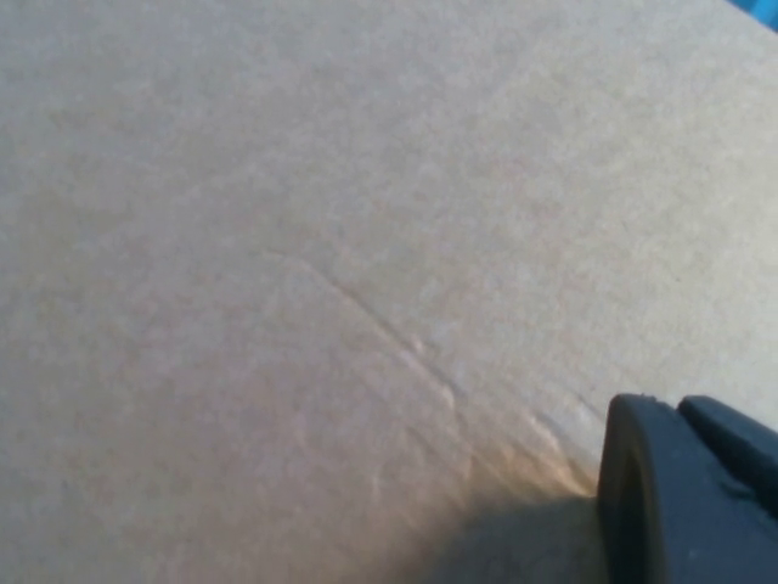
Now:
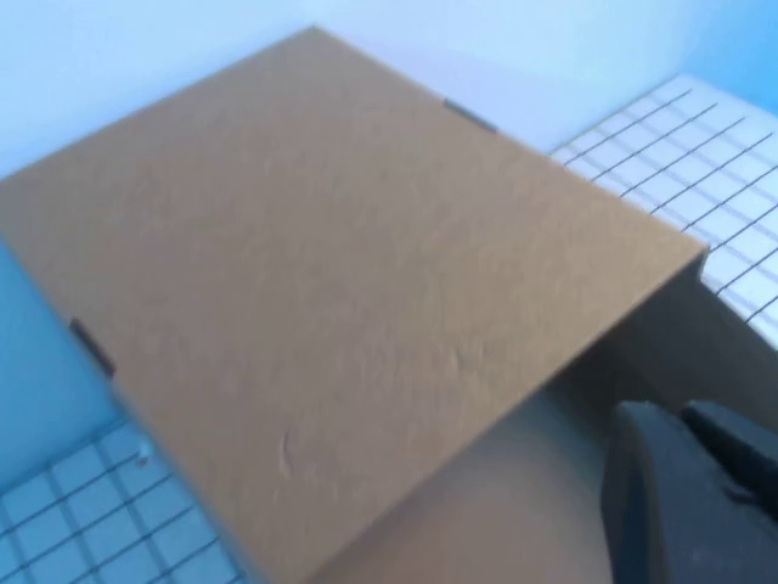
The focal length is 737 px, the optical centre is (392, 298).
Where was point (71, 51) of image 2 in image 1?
out of view
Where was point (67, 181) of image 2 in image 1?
out of view
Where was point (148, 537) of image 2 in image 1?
out of view
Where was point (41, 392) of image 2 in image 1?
out of view
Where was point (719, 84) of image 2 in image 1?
out of view
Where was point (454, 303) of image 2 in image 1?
[547, 320]
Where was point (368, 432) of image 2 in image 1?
out of view
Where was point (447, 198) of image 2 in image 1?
[469, 55]
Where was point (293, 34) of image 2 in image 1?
out of view
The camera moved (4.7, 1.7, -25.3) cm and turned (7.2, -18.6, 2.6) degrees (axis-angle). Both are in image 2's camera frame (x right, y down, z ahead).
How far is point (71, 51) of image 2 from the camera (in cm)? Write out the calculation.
Same point in image 1: out of view, so can't triangulate
Depth by eye ~ 45.5 cm
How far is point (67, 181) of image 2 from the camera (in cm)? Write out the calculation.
Same point in image 1: out of view, so can't triangulate
Depth by eye ~ 48.1 cm
